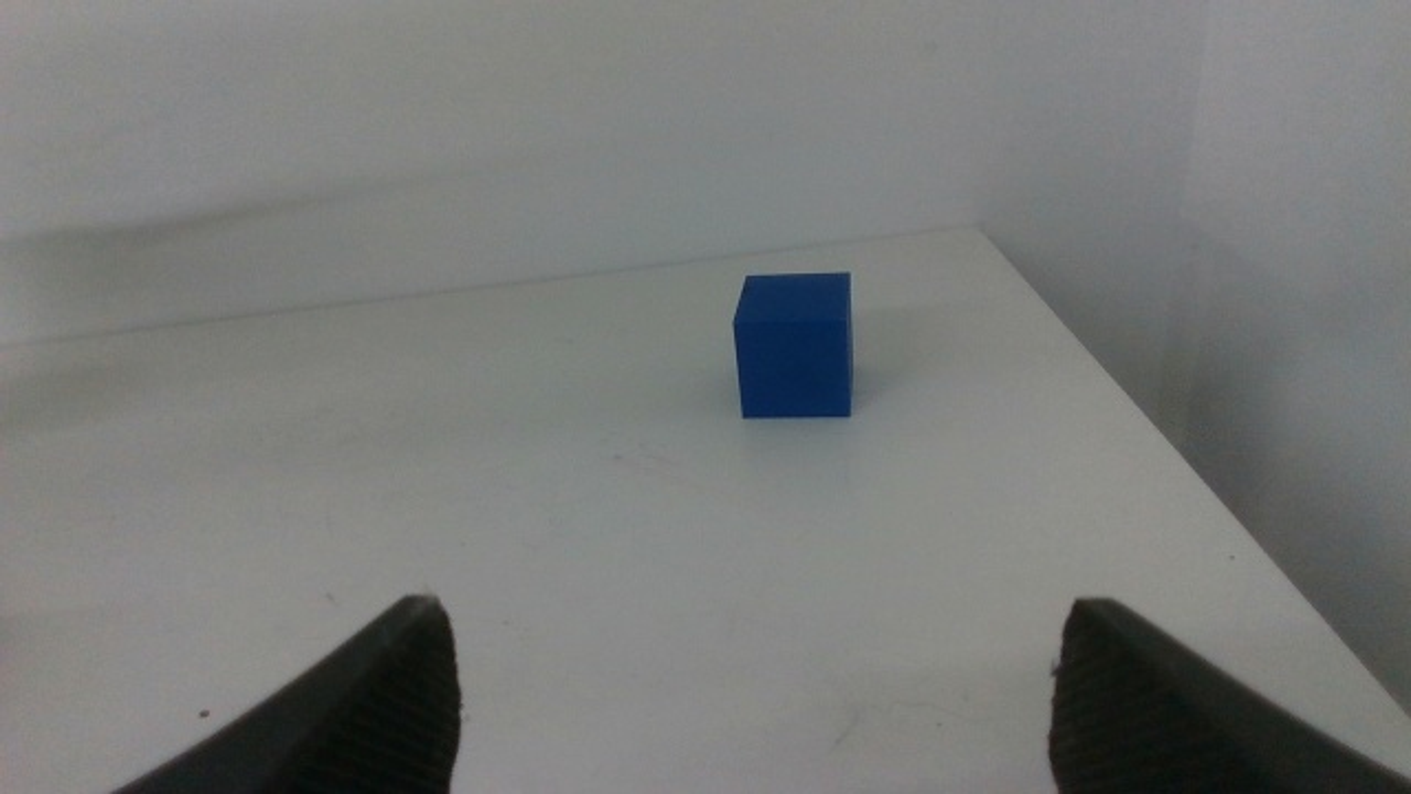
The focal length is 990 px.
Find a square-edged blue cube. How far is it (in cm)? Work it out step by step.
Location: (794, 345)
Edge pixels: (793, 274), (793, 417)
Span in pixels = 417 - 274 = 143 px
Real span ≈ 6.7 cm
Distance = focal length · real span / span in pixels = 990 · 6.7 / 143 = 46.4 cm
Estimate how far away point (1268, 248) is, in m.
0.551
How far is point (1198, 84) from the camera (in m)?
0.603
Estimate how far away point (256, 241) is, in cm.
61.6
